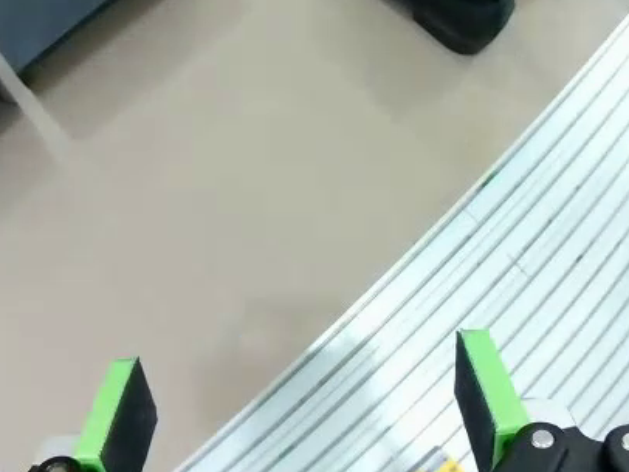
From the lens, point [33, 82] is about 18.3 inches away.
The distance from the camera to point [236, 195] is 18.4 inches.
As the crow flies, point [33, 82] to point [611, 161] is 25.9 inches.
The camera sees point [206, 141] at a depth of 18.5 inches.
